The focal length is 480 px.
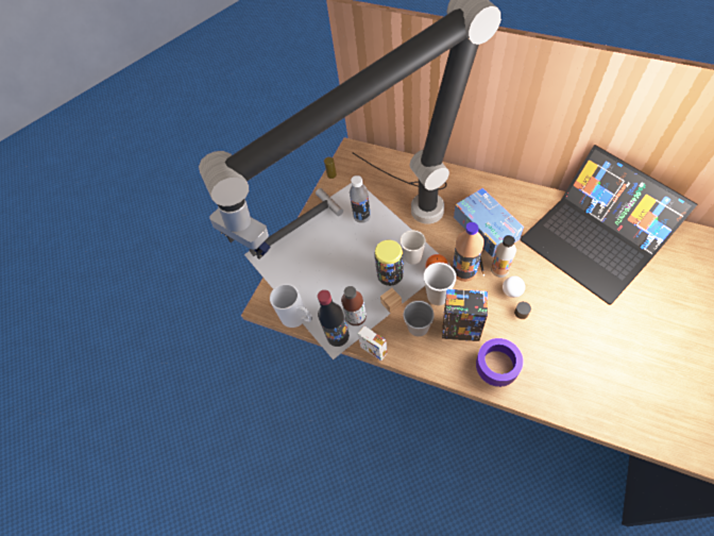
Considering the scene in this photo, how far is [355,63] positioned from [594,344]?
3.395 feet

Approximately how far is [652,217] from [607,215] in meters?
0.119

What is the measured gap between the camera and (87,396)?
2.176m

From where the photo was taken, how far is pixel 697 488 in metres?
1.253

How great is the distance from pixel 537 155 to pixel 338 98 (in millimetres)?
751

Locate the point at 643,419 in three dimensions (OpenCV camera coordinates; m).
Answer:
(0.673, 0.355, 1.068)

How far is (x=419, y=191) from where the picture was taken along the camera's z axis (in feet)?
4.419

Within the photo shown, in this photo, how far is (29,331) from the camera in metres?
2.378

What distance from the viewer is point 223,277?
242.3cm

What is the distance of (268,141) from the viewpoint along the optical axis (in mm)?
959

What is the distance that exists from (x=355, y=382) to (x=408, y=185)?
965 millimetres

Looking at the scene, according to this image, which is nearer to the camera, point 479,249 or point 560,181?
point 479,249

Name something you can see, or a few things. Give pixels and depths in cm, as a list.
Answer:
- box [464,315]: 108.9 cm
- laptop [608,224]: 132.1 cm
- bottle [353,306]: 117.8 cm

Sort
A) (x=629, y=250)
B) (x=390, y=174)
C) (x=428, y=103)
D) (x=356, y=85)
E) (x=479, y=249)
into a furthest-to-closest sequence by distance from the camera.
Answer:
1. (x=390, y=174)
2. (x=428, y=103)
3. (x=629, y=250)
4. (x=479, y=249)
5. (x=356, y=85)

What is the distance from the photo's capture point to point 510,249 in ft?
3.917

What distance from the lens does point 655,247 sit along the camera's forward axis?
1249 millimetres

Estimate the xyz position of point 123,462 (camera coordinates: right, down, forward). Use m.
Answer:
(-0.941, 0.788, 2.011)

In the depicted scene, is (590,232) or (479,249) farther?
(590,232)
